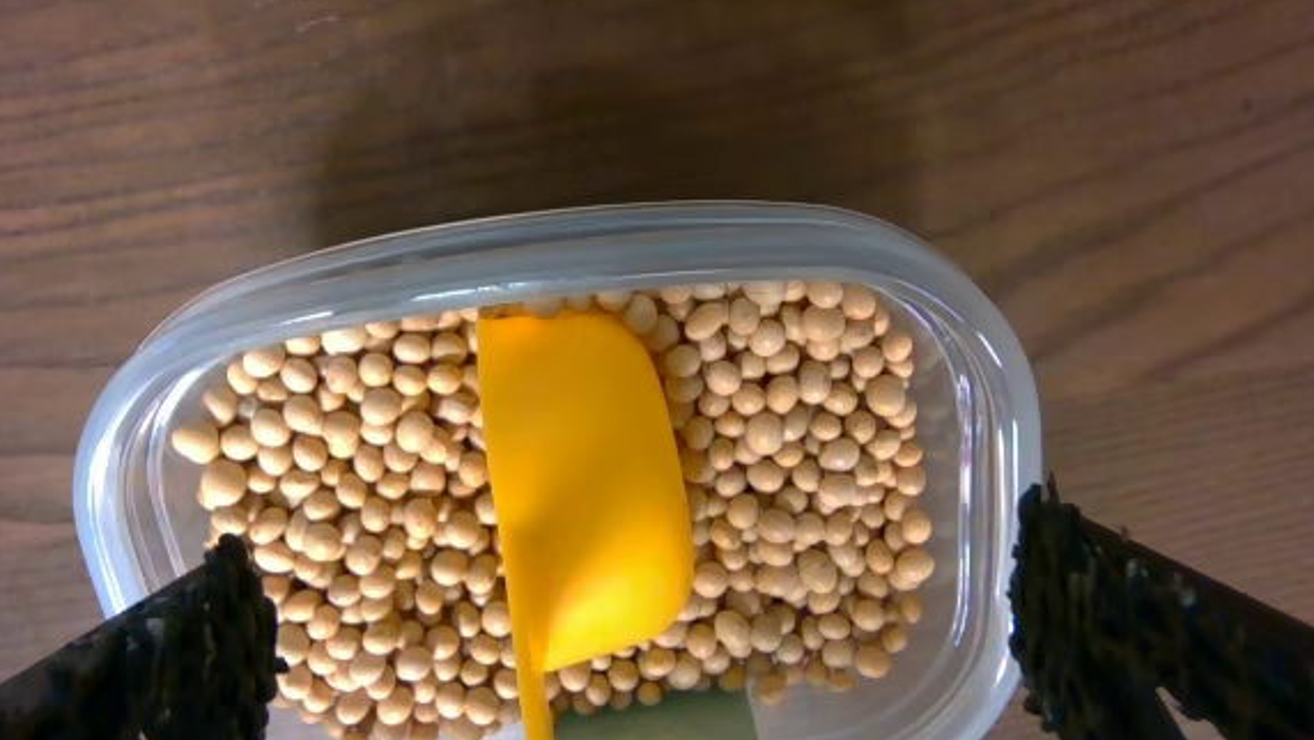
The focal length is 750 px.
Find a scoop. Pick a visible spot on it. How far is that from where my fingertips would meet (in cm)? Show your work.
Where the fingertips would meet: at (614, 598), depth ≈ 9.5 cm
Scoop: at (580, 433), depth ≈ 13.0 cm
Ahead = object depth − fingertip depth = 13.0 − 9.5 = 3.5 cm
Right of the fingertips ≈ -0.6 cm
Down from the fingertips ≈ -1.6 cm
Distance = √(ahead² + right² + down²) = √(3.5² + (-0.6)² + (-1.6)²) = 3.9 cm
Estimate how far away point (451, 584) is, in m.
0.142
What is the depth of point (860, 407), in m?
0.144
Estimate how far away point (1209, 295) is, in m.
0.194
